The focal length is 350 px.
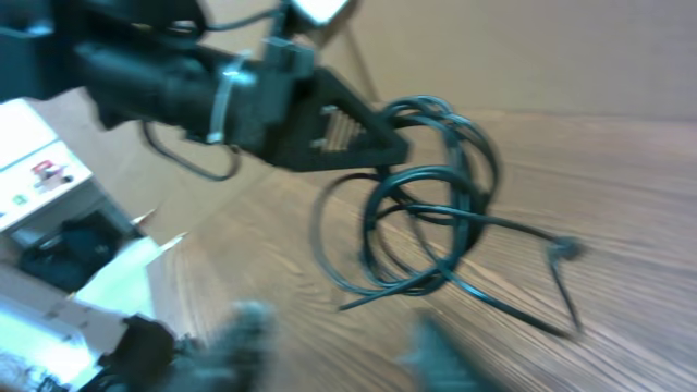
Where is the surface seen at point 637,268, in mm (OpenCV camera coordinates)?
(312, 79, 374)

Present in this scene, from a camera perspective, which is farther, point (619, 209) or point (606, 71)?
point (606, 71)

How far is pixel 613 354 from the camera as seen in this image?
1.060 ft

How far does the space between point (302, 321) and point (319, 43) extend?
40.6 cm

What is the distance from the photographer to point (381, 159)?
22.8cm

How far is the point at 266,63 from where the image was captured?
180 millimetres

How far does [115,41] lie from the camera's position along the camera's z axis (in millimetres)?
198

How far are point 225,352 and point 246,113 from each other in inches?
6.07

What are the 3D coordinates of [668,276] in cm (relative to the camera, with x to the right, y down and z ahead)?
(32.8, 8.3, 35.6)

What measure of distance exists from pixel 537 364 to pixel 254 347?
35.1 centimetres

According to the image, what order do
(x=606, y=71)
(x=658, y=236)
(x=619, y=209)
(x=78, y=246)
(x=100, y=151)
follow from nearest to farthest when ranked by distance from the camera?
(x=658, y=236) → (x=619, y=209) → (x=606, y=71) → (x=100, y=151) → (x=78, y=246)

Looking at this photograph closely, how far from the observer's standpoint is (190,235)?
3.015 feet

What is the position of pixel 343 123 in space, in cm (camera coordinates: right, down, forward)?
(-0.1, -4.5, 22.7)

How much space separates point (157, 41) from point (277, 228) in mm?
583

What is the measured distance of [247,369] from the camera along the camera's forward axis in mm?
85

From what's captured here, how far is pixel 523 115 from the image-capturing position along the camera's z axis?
70.3 centimetres

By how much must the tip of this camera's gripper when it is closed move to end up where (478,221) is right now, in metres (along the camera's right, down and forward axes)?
(0.081, -0.018, 0.119)

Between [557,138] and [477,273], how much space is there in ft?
1.029

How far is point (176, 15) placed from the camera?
0.642 ft

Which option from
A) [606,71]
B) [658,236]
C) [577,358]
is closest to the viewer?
[577,358]

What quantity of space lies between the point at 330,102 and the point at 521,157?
50.0 centimetres

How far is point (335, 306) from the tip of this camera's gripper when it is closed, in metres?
0.437

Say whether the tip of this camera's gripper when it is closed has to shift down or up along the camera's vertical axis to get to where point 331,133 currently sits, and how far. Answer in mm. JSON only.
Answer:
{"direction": "up", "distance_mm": 73}

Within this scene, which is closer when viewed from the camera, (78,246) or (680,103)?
(680,103)

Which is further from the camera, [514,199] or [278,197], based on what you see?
[278,197]

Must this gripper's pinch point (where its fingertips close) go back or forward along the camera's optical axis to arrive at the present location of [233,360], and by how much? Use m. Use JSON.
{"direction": "back", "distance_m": 0.021}

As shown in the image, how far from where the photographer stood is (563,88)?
0.627 meters
